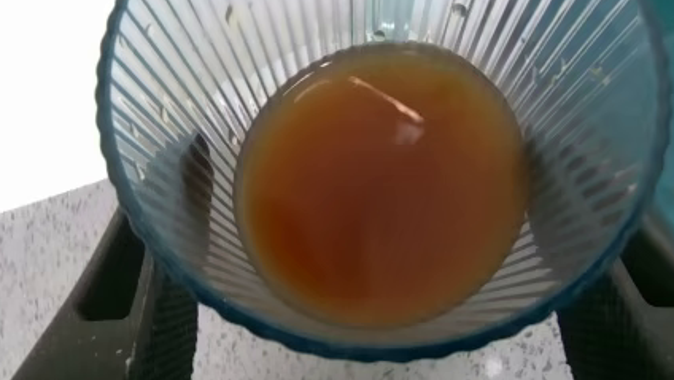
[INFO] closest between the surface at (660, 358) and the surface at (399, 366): the surface at (660, 358)
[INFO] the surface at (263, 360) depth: 30.2 centimeters
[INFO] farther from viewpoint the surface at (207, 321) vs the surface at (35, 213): the surface at (35, 213)
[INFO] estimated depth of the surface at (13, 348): 35.1 centimeters
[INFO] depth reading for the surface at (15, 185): 39.2 centimeters
